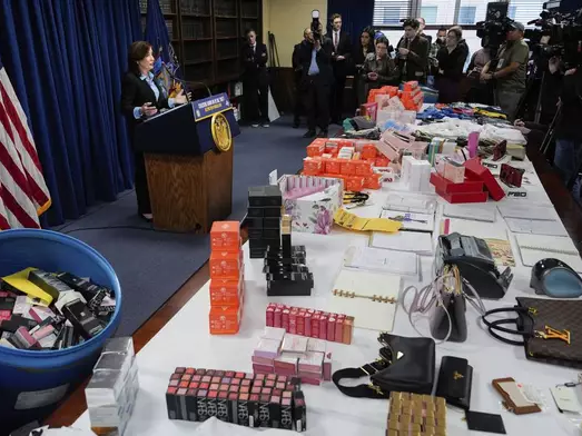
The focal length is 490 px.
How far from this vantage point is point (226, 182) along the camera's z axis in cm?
367

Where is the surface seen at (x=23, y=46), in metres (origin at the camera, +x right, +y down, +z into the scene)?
(-1.75, -1.13, 3.28)

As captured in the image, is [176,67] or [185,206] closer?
[185,206]

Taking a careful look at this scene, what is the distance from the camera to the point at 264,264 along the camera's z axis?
1625 millimetres

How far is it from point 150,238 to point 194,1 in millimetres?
4019

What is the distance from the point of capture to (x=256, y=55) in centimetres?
720

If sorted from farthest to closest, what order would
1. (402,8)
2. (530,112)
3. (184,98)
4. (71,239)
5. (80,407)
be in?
(402,8) > (530,112) > (184,98) > (71,239) > (80,407)

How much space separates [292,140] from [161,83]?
2936 millimetres

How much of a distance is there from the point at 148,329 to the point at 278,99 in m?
7.47

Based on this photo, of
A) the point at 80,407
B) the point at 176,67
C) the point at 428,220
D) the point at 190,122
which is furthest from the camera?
the point at 176,67

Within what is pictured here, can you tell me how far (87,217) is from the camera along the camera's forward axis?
3908mm

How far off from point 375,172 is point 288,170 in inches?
108

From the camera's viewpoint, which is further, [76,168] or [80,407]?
[76,168]

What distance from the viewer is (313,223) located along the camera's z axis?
191 cm

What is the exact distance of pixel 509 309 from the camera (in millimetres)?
1367

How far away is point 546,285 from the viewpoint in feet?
4.85

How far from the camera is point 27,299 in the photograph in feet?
4.62

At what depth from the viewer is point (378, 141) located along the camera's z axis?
9.29 feet

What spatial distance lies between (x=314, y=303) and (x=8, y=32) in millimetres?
2821

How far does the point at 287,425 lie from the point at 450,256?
2.46 feet

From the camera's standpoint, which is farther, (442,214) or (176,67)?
(176,67)

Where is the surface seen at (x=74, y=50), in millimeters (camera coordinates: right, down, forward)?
(-1590, -1228, 3662)

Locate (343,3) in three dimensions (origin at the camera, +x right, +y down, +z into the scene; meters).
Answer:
(0.84, -3.45, 7.93)
